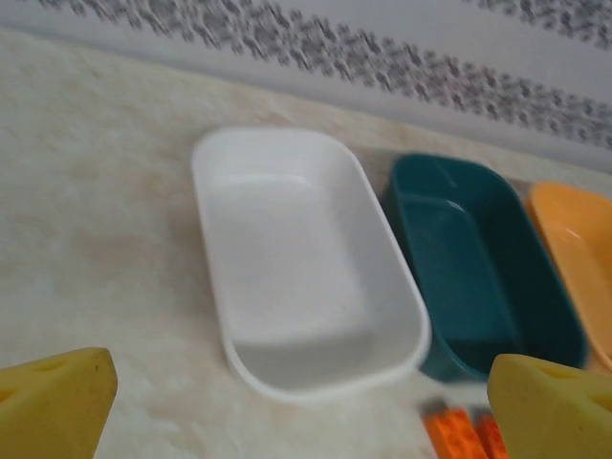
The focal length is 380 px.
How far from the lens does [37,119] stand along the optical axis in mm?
375

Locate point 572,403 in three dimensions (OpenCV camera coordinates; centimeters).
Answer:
(4.9, 3.1, 6.7)

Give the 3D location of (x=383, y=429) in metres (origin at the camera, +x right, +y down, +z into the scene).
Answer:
(0.069, 0.162, 0.307)

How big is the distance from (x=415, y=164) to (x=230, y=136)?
0.205 m

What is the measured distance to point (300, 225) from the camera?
0.392 metres

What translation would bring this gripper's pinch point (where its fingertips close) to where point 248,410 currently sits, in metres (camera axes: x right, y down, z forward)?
(-0.040, 0.102, 0.192)

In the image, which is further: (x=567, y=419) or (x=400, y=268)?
(x=400, y=268)

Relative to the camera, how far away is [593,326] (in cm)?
43.5

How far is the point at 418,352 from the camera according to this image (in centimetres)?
28.0

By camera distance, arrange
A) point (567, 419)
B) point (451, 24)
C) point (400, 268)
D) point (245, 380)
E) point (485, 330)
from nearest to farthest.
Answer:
1. point (567, 419)
2. point (245, 380)
3. point (400, 268)
4. point (485, 330)
5. point (451, 24)

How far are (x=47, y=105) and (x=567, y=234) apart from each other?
0.653 meters

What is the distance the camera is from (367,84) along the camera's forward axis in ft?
1.685

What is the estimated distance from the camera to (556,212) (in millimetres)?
491

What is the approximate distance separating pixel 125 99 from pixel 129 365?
0.296 meters

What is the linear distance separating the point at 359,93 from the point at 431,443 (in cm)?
42.8

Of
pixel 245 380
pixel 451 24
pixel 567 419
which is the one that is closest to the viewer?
pixel 567 419

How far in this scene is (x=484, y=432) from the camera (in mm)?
315

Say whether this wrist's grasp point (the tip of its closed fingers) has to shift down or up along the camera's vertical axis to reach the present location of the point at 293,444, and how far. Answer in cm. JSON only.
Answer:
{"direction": "down", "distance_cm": 12.5}

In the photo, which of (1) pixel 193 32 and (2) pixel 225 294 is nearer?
(2) pixel 225 294

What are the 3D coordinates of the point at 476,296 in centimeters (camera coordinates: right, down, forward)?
(19.3, 7.0, 40.9)

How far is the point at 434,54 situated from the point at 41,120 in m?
0.460

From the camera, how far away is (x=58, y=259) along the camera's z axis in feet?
1.002

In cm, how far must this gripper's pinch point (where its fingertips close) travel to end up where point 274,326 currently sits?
23.8

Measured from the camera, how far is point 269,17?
1.428 ft

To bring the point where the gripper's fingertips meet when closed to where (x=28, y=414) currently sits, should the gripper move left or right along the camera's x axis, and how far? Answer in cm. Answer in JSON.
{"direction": "left", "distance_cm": 4.9}

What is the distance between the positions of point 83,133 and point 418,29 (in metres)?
0.397
